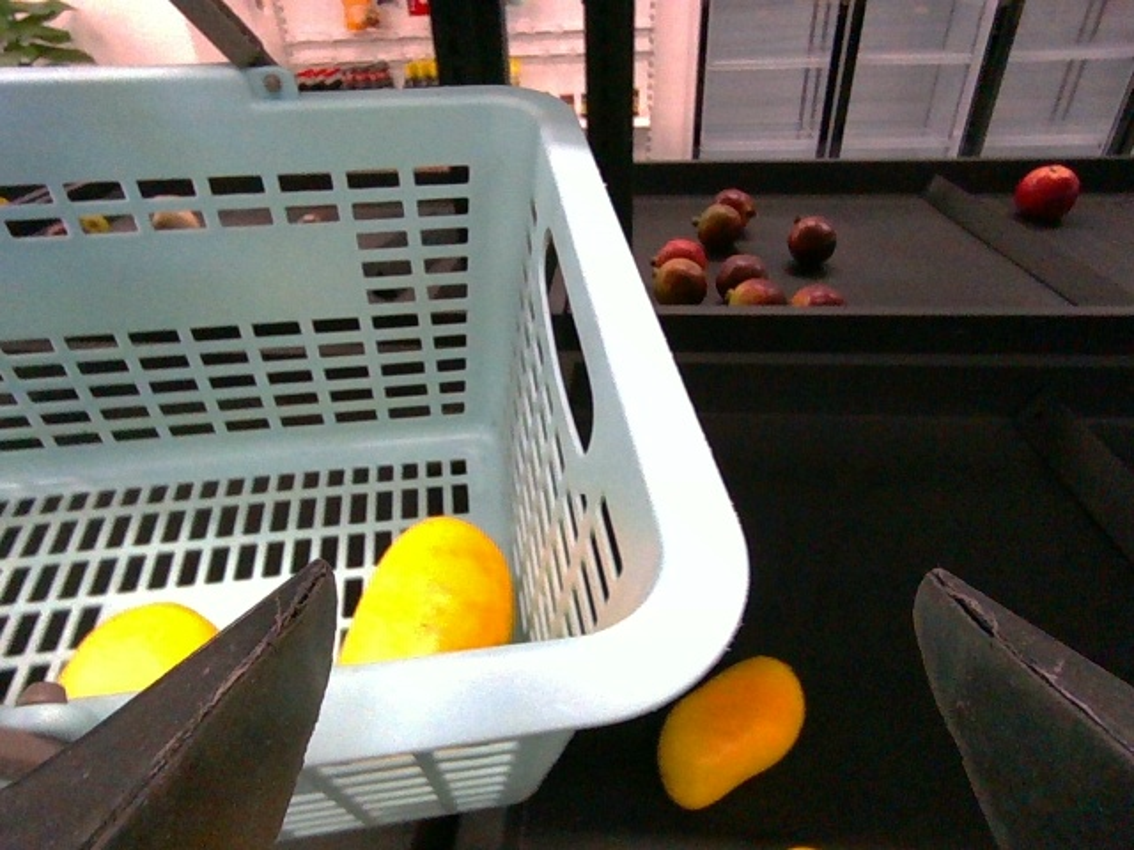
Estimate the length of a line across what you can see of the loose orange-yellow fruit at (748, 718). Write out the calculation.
Real size ≈ 10.1 cm
Edges: (660, 777), (800, 684)
Apparent size = √((800 - 660)² + (777 - 684)²) = 168 px
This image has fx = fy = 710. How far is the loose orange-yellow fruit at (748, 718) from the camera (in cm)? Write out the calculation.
Distance from the camera = focal length · real size / apparent size = 710 · 10.1 / 168 = 42.7 cm
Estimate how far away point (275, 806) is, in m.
0.084
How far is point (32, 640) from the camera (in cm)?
31.8
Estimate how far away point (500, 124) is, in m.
0.297
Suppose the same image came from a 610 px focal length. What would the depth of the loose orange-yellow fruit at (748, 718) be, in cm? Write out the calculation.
Distance from the camera = focal length · real size / apparent size = 610 · 10.1 / 168 = 36.7 cm
